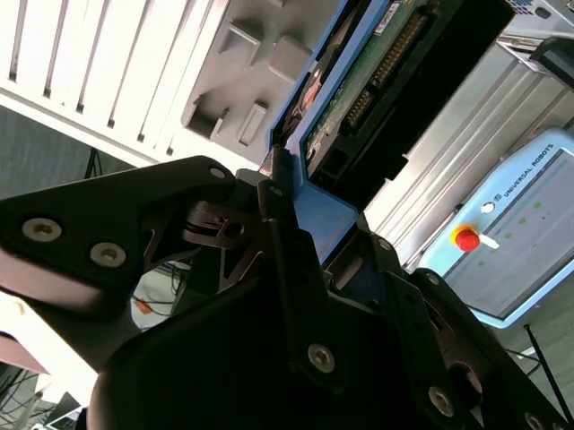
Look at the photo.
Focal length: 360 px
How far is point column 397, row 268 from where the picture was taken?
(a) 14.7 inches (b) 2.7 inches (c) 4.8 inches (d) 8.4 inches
(c)
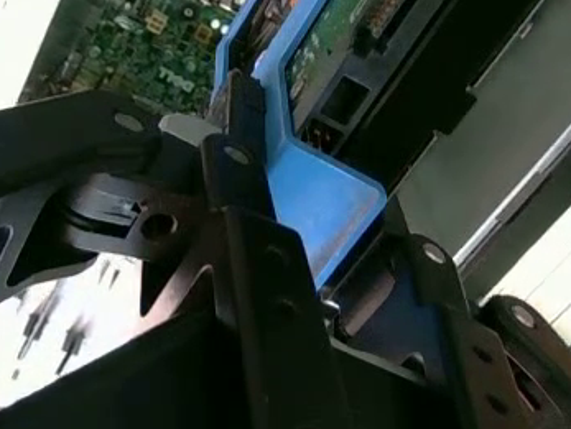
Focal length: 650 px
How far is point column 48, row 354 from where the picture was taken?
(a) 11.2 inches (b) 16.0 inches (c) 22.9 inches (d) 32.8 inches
(c)
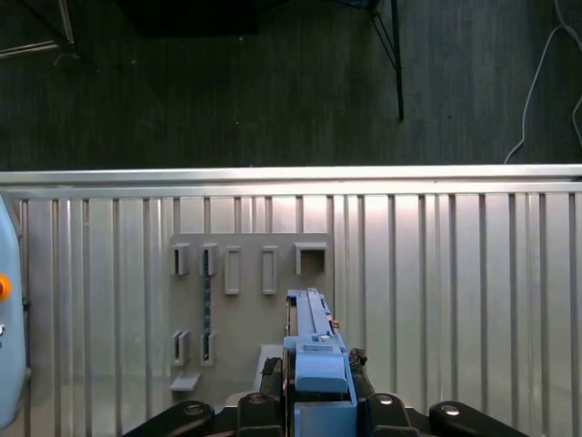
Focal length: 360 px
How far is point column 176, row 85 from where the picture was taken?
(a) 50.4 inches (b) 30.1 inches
(a)
